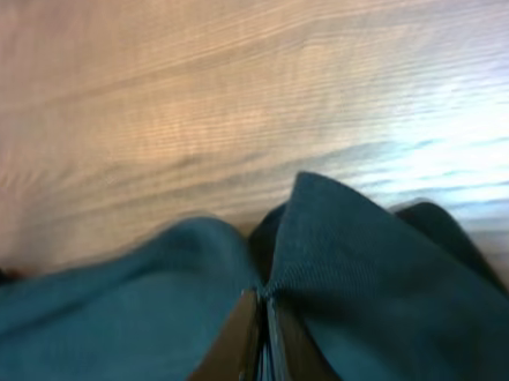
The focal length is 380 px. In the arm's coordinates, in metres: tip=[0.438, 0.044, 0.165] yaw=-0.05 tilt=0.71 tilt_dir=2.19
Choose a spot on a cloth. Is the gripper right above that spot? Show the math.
Cloth: at (388, 284)
Going straight down, the gripper lands at: (389, 250)
Gap right in the picture ≈ 0.006 m
Gap up in the picture ≈ -0.015 m
Picture right, in the arm's axes = (cos(yaw), sin(yaw)) = (cos(-0.05), sin(-0.05)) = (0.999, -0.050)
Picture up, in the arm's axes = (-sin(yaw), cos(yaw)) = (0.050, 0.999)
Move = gap right × picture right + gap up × picture up = 0.006 × (0.999, -0.050) + (-0.015) × (0.050, 0.999) = (0.005, -0.015) m
Target = tip + move = (0.438, 0.044) + (0.005, -0.015) = (0.443, 0.029) m
Length of the move = √(0.005² + (-0.015)²) = 0.016 m
Lined up (within 0.02 m)? 0.016 < 0.02, so yes
